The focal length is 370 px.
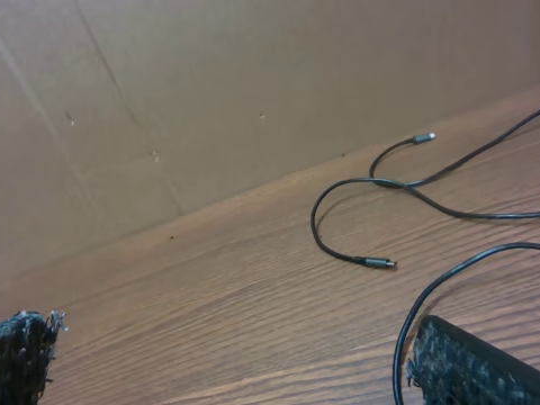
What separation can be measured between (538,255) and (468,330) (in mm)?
97

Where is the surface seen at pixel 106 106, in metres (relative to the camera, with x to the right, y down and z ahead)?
(-0.263, -0.155, 0.564)

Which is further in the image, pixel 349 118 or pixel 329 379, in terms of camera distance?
pixel 349 118

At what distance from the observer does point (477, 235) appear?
14.13 inches

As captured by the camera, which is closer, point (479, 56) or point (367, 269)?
point (367, 269)

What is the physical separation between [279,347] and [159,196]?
399 mm

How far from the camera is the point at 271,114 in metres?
0.588

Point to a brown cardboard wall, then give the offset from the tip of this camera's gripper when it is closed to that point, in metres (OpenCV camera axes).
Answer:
(163, 101), offset (-0.161, -0.195, 0.474)

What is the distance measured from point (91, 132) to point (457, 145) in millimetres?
553

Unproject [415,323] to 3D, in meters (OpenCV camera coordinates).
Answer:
(0.114, 0.096, 0.299)

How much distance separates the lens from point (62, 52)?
20.71 inches

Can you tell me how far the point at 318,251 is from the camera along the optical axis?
1.381ft

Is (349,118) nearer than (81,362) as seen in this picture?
No

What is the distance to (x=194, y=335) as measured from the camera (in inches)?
14.59

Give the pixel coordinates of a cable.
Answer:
(377, 262)

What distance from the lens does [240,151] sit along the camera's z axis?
611 millimetres

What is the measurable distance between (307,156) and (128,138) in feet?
0.986

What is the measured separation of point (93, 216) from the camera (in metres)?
0.643

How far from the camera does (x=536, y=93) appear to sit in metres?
0.564
